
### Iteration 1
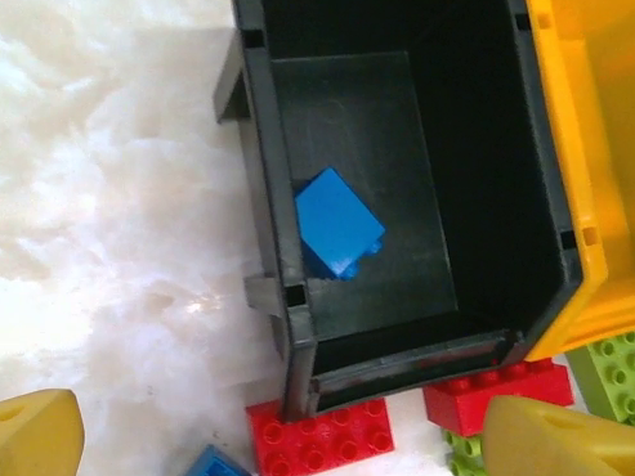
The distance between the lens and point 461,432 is 24 centimetres.
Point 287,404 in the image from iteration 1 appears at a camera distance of 20 centimetres.

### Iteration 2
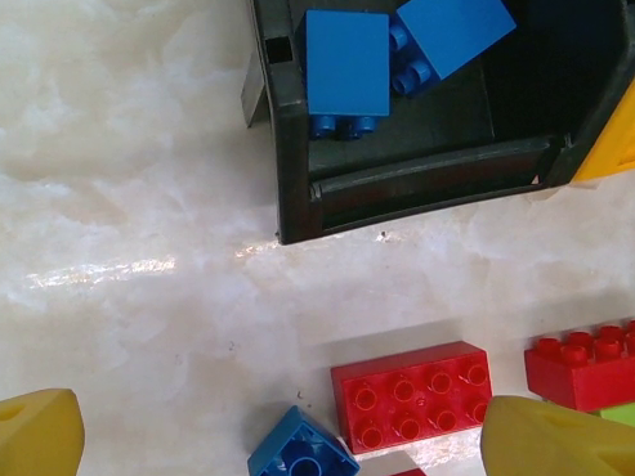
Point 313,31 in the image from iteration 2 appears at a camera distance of 18 centimetres.

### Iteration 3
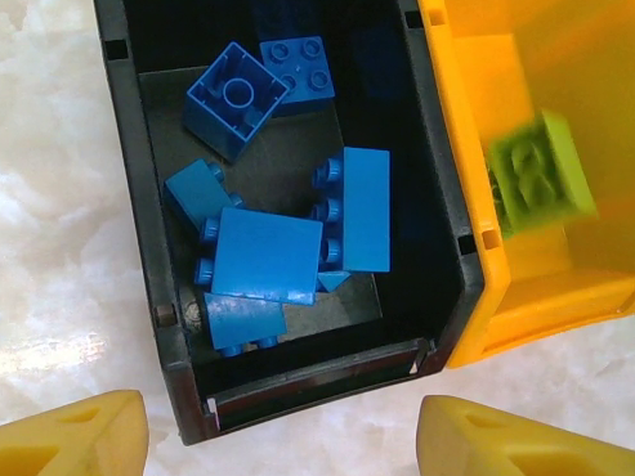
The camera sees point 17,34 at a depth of 23 centimetres.
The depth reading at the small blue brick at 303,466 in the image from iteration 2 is 21 centimetres.
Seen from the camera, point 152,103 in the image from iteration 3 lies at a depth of 24 centimetres.
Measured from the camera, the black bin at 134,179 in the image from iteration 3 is 16 centimetres away.
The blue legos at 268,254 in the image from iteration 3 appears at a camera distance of 18 centimetres.
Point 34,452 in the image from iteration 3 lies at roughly 7 centimetres from the camera.
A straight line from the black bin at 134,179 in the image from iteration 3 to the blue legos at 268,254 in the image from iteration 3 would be 5 centimetres long.
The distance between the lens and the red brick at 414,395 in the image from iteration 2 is 21 centimetres.
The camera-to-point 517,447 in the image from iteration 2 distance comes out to 9 centimetres.
